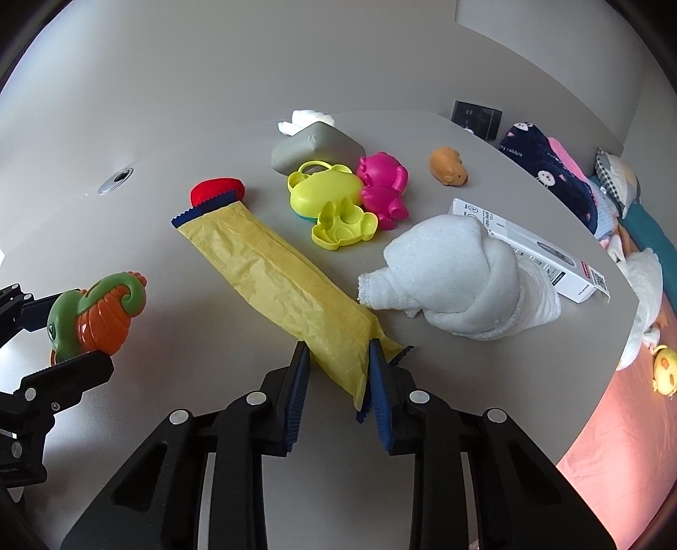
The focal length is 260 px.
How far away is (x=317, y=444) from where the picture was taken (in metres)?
0.101

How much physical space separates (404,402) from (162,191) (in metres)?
0.285

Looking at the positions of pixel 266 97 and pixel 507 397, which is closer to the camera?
pixel 507 397

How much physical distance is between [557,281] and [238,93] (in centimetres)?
43.1

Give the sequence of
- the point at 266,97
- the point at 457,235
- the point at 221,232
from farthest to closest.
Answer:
the point at 266,97, the point at 221,232, the point at 457,235

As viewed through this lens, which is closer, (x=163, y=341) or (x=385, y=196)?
(x=163, y=341)

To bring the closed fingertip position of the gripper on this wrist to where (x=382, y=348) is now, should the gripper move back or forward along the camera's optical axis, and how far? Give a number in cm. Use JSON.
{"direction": "back", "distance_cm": 2.1}

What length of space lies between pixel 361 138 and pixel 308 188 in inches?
7.01

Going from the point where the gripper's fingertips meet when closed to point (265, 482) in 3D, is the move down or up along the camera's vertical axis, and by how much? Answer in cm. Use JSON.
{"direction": "down", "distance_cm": 5.3}

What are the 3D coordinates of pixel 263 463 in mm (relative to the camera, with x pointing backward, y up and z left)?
(-94, -81, 34)

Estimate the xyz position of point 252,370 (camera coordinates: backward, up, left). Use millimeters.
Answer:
(-121, -43, 43)

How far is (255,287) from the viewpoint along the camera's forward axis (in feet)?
0.388

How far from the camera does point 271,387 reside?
84mm

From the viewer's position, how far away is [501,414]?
0.207 feet

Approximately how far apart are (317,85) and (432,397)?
1.367 ft

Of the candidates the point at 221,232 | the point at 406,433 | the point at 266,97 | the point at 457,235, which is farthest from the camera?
the point at 266,97

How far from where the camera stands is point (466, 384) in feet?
0.389

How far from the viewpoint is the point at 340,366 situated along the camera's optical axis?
108 mm

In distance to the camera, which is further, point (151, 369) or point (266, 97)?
point (266, 97)

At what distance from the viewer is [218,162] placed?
24.7 centimetres

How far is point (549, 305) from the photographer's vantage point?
0.403ft

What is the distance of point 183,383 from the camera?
112mm

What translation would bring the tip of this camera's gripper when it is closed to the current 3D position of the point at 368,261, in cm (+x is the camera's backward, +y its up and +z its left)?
(-3.6, 5.1, -1.8)

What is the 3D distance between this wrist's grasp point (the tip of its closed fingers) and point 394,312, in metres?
0.040

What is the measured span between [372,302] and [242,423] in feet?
0.265

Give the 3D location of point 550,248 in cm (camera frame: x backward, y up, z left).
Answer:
(-15.0, 2.8, -16.5)
